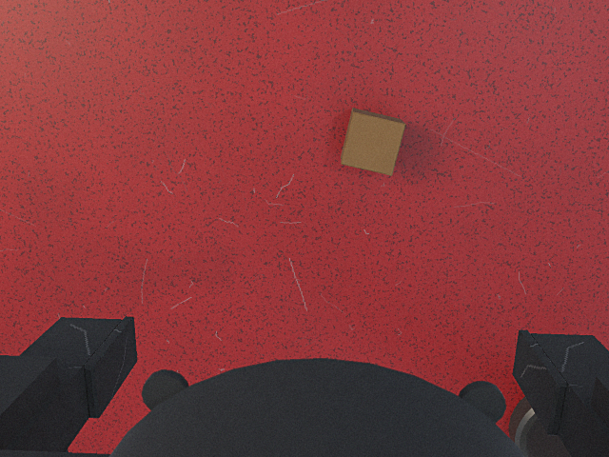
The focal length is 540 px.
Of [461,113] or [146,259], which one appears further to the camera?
[146,259]

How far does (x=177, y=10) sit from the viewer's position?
382mm

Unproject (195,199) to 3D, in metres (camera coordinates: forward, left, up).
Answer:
(0.422, 0.085, 0.023)

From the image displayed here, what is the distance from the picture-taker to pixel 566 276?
42.1cm

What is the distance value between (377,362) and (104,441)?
0.26 m

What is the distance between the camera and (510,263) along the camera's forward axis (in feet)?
1.38

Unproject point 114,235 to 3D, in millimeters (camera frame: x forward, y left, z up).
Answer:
(435, 152, -6)

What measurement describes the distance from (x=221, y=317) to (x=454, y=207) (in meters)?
0.21

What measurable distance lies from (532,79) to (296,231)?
20.6cm

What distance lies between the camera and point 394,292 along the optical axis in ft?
1.43

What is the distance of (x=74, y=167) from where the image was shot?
0.42 m

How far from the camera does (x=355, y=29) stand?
0.38 metres

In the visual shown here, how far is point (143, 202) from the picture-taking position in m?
0.42

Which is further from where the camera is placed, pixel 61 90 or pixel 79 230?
pixel 79 230

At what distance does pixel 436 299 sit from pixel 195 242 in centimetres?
19.9

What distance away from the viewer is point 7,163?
0.42 meters

